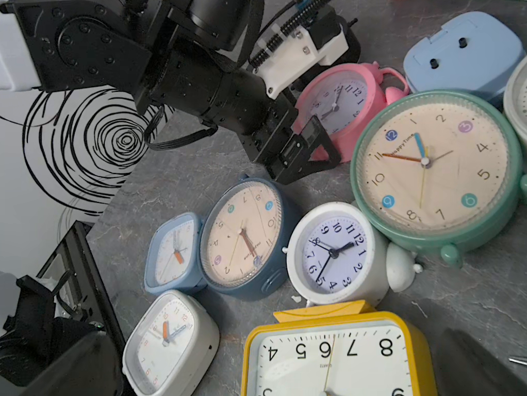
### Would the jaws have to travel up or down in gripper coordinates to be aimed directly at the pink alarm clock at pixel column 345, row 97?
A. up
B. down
B.

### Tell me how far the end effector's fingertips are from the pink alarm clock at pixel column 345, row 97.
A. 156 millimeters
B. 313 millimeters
B.

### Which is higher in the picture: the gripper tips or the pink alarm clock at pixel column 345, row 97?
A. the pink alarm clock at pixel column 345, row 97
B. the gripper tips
A.

